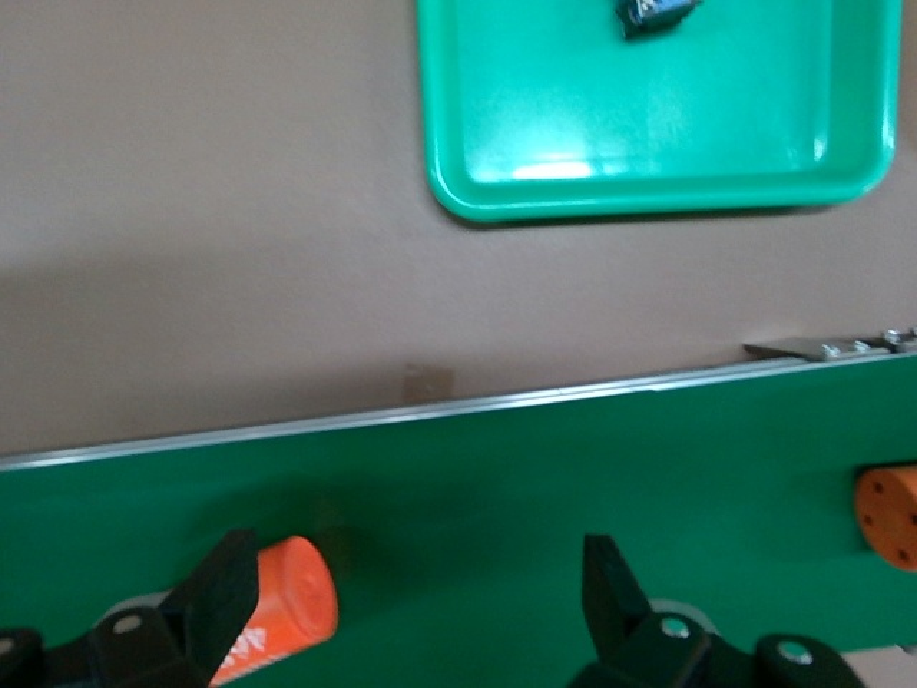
**Turning the photo 90 degrees so its right edge becomes the bottom, would the orange cylinder at pixel (x=886, y=490) be below or above the gripper?**
below

**After exchanging the two side halves of this picture, would the right half contain the orange cylinder at pixel (x=886, y=490)?**
no

